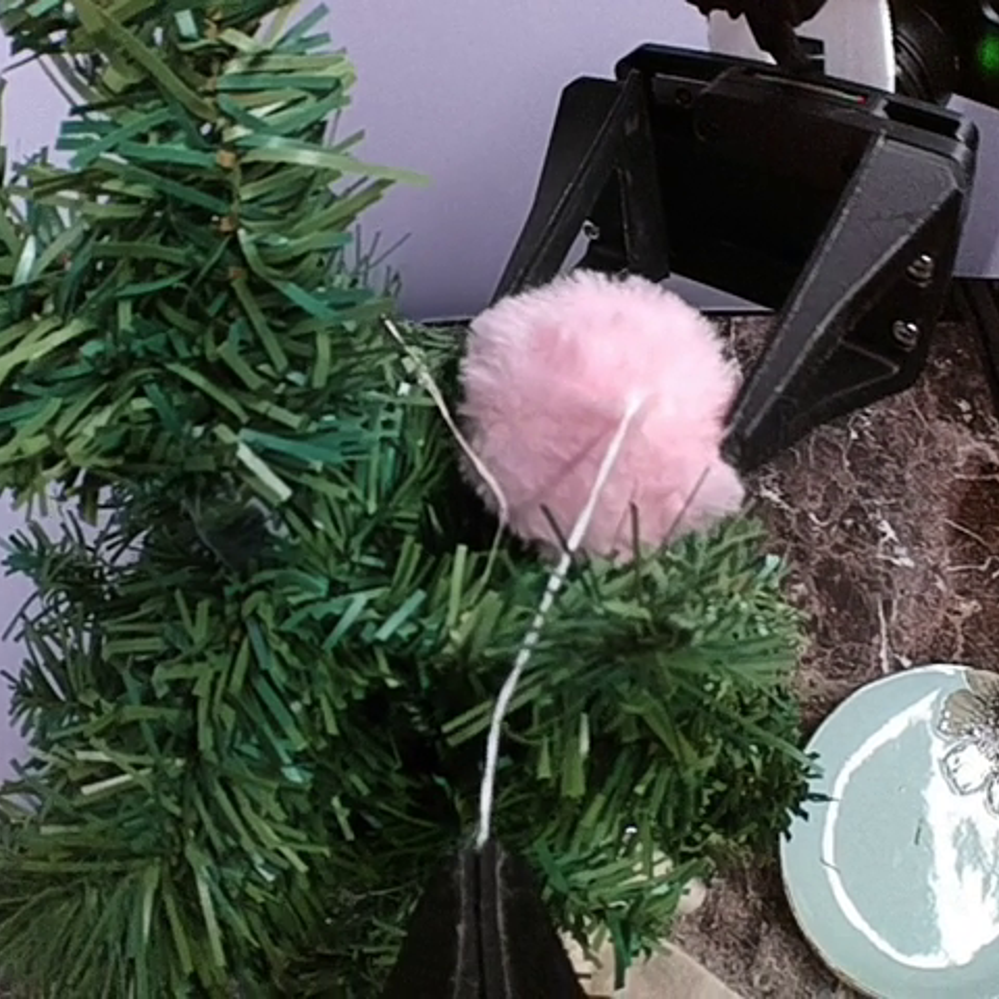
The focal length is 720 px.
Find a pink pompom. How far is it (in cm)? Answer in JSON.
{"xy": [598, 429], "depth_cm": 12.1}
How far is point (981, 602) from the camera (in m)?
0.383
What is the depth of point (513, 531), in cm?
13.1
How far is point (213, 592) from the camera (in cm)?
12.9
